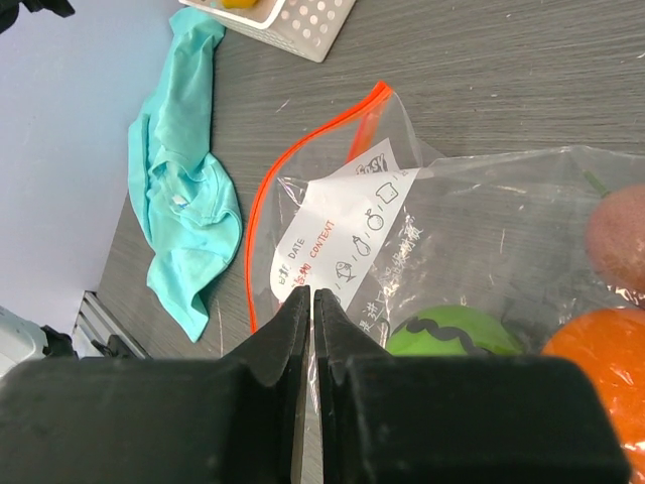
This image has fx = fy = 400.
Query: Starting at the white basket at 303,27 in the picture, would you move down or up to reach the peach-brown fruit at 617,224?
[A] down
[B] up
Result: [A]
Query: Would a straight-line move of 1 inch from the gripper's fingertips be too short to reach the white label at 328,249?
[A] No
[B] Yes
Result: [B]
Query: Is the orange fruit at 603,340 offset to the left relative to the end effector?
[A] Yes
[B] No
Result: [B]
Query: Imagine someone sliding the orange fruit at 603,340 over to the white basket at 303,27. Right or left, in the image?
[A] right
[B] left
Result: [B]
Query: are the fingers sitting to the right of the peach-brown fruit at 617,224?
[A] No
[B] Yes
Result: [A]
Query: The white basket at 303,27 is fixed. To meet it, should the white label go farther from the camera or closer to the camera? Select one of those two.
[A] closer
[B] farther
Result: [B]
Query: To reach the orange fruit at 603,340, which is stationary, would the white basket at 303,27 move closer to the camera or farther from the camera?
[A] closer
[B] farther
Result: [A]
